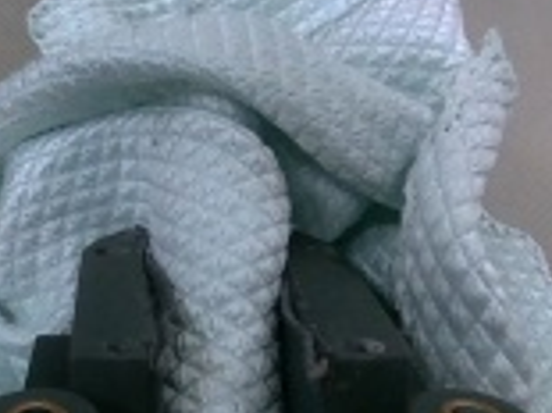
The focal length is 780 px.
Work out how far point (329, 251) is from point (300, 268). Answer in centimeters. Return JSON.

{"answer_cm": 0.7}

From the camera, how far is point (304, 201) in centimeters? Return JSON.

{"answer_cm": 9.5}

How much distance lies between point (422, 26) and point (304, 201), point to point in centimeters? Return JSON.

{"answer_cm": 2.4}

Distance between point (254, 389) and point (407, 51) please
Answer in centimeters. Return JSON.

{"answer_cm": 4.3}

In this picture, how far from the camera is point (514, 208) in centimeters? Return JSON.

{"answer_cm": 13.7}

